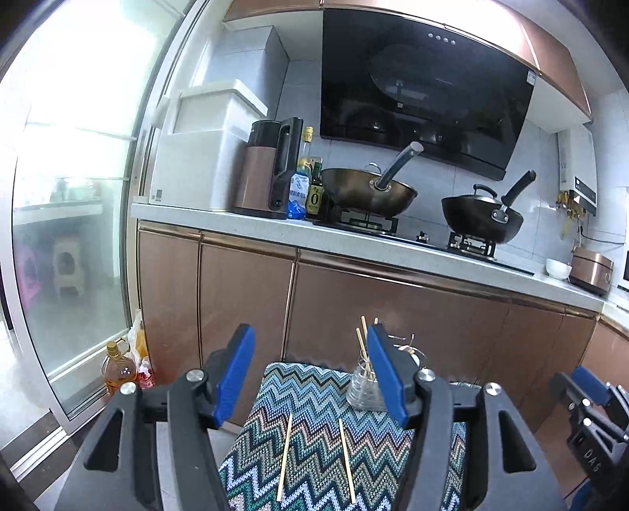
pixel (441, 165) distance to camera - 94.2 cm
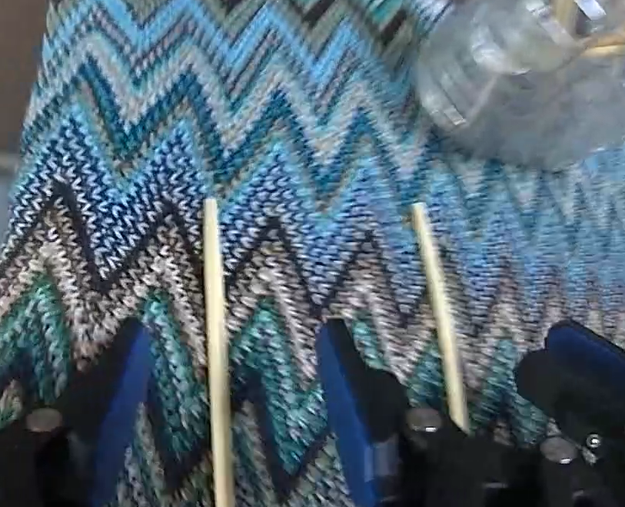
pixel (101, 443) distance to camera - 7.5 cm
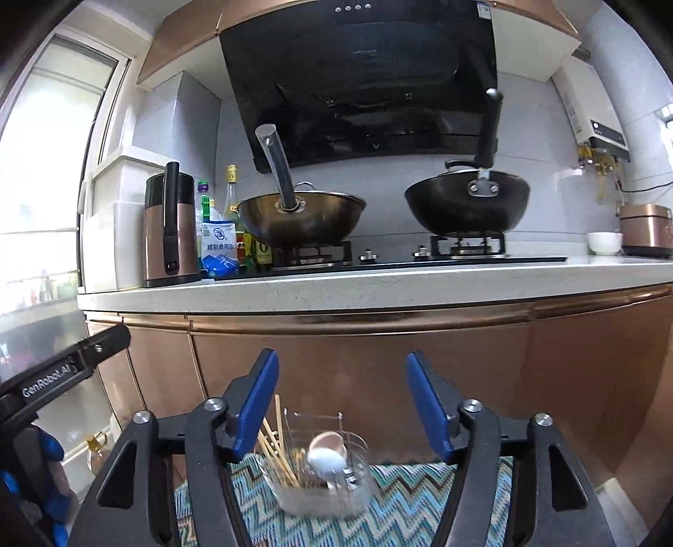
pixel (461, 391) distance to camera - 34.7 cm
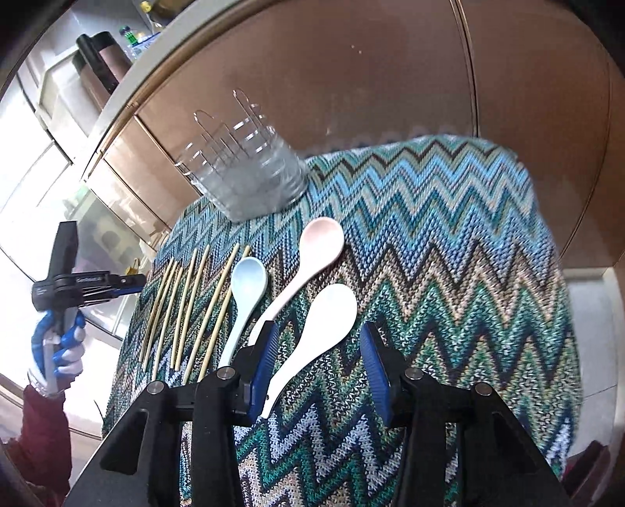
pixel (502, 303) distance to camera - 14.6 cm
